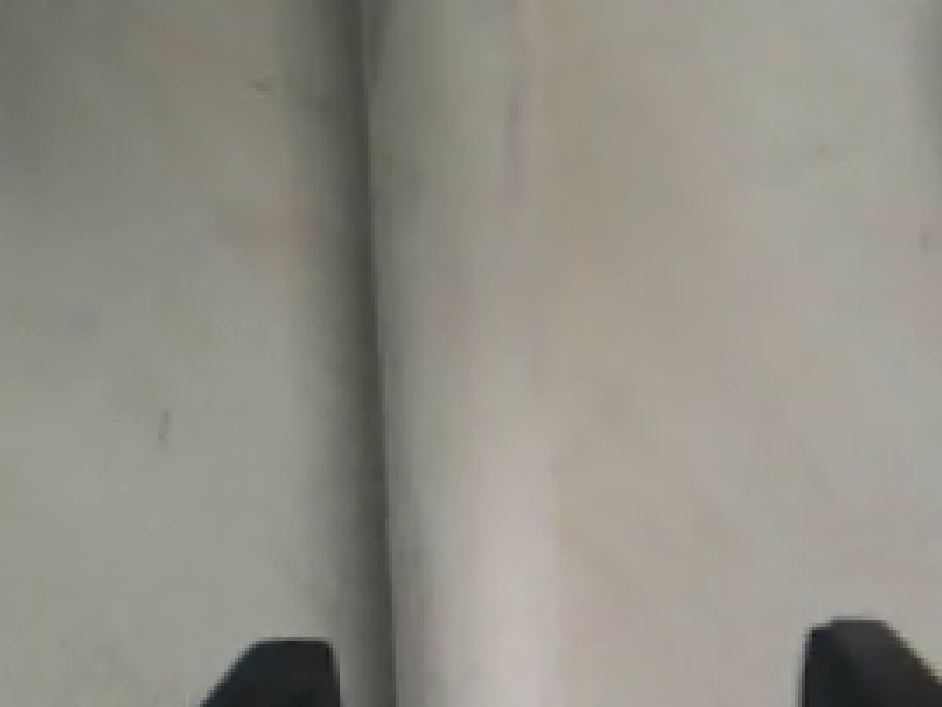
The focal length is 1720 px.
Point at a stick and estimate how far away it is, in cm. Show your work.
Position in the image: (453, 390)
Endpoints: (381, 352), (535, 347)
Size in the image = √((535 - 381)² + (352 - 347)²) = 154 px
Physical size ≈ 1.3 cm
Depth = focal length × physical size / size in the image = 1720 × 1.3 / 154 = 14.5 cm
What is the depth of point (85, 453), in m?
0.156
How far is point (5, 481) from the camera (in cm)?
15.6
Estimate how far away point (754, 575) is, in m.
0.156
